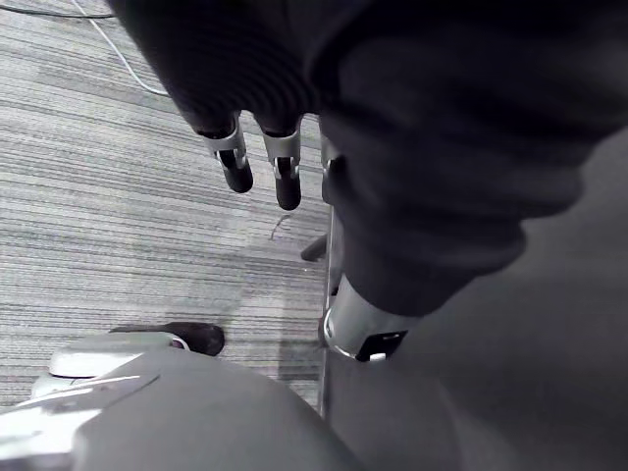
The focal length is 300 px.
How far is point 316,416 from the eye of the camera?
0.135 m

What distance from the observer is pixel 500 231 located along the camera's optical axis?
6.2 cm

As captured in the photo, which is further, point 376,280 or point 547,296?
point 547,296

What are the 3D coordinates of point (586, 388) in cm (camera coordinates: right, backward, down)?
(11.1, -12.4, 6.0)

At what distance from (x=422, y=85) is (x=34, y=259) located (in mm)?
646

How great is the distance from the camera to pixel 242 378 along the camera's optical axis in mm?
138

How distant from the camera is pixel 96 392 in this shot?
16.6 cm

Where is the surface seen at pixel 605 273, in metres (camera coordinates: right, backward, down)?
(0.118, -0.123, 0.012)

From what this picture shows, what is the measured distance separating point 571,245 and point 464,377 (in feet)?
0.319

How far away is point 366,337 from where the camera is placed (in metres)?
0.109

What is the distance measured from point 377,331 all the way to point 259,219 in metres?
0.532

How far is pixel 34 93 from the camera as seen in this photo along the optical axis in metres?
0.506

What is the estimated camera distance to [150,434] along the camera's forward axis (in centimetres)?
13.0

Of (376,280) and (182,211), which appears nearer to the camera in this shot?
(376,280)

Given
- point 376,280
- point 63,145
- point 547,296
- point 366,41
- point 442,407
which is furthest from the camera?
point 63,145

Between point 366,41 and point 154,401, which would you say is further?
point 154,401

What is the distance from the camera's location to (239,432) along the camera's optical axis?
10.7 cm

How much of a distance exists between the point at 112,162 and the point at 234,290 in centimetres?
31.7

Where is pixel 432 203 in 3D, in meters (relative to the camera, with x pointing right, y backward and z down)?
(0.023, -0.062, -0.009)

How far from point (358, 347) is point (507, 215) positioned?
76mm

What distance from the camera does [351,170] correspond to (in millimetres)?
68

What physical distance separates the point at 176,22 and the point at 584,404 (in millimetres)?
190

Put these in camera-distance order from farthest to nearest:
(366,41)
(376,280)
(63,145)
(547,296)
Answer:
(63,145)
(547,296)
(376,280)
(366,41)
